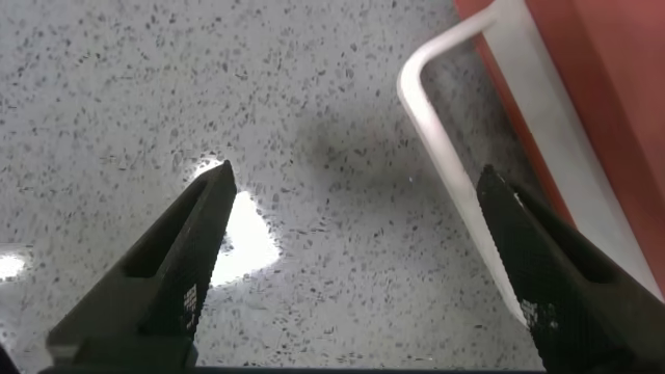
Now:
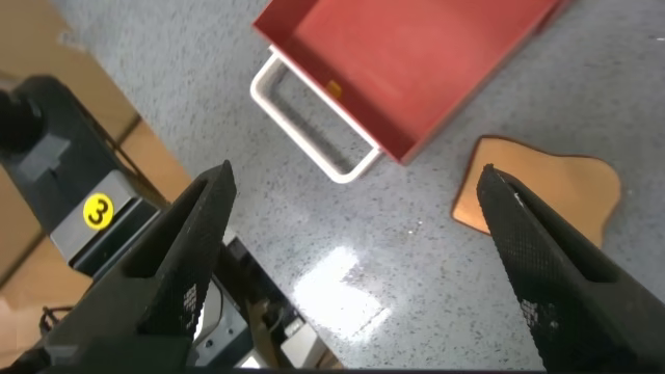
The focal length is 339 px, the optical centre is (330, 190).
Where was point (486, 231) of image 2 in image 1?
out of view
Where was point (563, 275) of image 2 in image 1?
on the gripper
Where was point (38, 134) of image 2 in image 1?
out of view
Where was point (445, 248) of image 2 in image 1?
out of view
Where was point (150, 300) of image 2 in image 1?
on the gripper
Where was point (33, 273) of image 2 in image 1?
out of view
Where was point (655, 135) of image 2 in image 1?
out of view
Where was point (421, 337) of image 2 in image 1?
out of view
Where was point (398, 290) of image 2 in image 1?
out of view
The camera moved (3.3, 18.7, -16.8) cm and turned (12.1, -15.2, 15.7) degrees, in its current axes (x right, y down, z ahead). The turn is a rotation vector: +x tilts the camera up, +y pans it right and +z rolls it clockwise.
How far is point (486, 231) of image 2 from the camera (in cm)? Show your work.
Same point in image 1: out of view, so can't triangulate
Depth by eye ≈ 29.5 cm
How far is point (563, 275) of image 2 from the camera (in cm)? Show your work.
Same point in image 1: it moves with the camera, so can't triangulate
Depth by eye ≈ 7.8 cm
